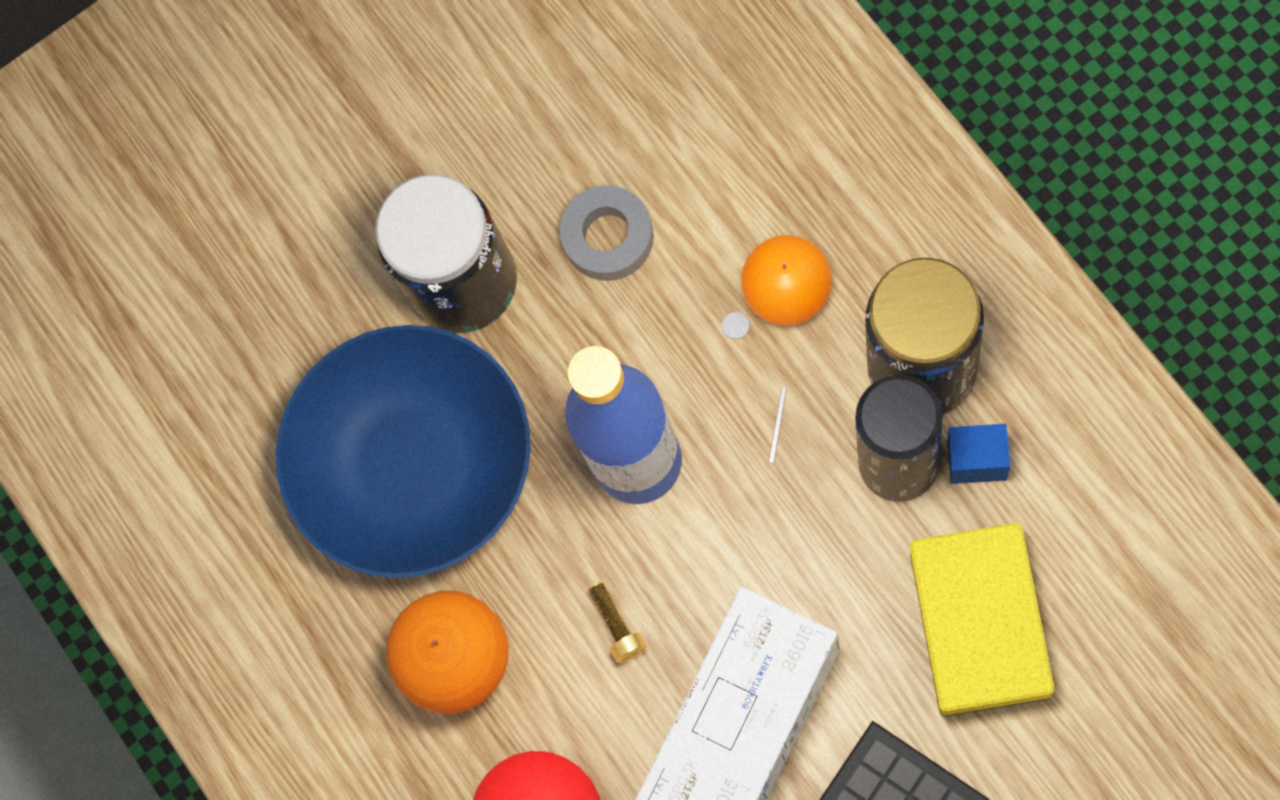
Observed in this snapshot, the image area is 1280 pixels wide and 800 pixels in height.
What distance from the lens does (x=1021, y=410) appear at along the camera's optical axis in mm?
1529

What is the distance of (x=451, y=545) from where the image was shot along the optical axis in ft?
5.006

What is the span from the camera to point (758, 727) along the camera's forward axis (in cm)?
142.7

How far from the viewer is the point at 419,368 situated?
61.59 inches

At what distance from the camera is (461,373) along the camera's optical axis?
1.557 m

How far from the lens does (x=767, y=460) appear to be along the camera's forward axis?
1539 mm

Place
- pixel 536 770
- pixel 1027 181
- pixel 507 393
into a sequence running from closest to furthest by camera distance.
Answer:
pixel 536 770
pixel 507 393
pixel 1027 181

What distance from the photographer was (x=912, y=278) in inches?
55.80

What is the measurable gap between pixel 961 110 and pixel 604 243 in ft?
2.456

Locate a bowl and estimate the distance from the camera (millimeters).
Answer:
[403,451], 1563 millimeters

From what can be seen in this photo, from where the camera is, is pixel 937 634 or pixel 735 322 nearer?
pixel 937 634

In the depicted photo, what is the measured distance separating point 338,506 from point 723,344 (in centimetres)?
28.1

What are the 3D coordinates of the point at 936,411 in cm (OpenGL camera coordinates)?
(18.0, -0.7, -139.8)

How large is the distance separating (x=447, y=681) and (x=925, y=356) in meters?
0.363

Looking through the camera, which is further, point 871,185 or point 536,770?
point 871,185

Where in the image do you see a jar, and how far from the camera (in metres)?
[926,328], 1.408 metres

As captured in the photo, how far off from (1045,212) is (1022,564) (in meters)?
0.797

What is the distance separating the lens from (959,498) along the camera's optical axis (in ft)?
4.982

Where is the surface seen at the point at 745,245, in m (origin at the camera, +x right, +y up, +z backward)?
(0.072, 0.106, -1.578)
